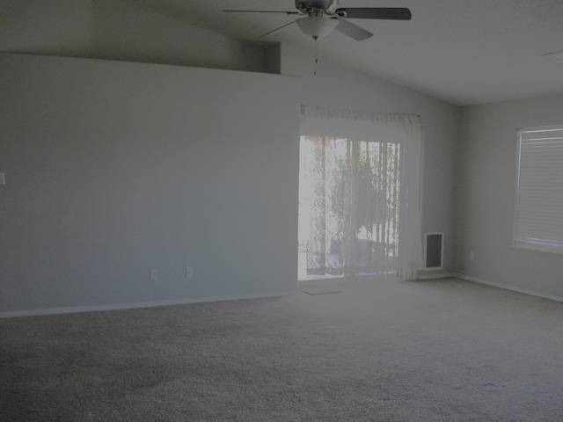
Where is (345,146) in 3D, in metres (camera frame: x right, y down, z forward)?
(0.84, -0.85, 6.93)

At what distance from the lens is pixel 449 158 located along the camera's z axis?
306 inches

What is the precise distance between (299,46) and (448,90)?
6.88ft

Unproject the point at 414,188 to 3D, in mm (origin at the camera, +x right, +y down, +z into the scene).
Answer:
(1878, -316, 7441)

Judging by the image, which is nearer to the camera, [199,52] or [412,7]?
[412,7]

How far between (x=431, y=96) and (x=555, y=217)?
237cm

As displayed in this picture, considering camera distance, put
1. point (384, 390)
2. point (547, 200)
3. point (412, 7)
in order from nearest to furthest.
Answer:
point (384, 390)
point (412, 7)
point (547, 200)

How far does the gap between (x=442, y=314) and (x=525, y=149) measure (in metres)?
2.60

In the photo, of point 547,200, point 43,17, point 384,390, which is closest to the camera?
point 384,390

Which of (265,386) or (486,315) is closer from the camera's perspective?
(265,386)

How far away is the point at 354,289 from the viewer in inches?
267

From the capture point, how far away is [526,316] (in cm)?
567

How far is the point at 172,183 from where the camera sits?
581 cm

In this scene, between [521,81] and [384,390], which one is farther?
[521,81]

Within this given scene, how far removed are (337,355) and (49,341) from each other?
243cm

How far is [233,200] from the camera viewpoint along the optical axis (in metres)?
6.12

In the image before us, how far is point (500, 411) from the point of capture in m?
3.37

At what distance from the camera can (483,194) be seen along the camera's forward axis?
7.40 m

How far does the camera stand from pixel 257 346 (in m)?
4.49

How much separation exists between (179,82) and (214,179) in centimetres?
114

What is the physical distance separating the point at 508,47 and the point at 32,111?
15.4ft

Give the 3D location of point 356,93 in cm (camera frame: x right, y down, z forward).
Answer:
(100, -157, 704)

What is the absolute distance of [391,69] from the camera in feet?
21.9
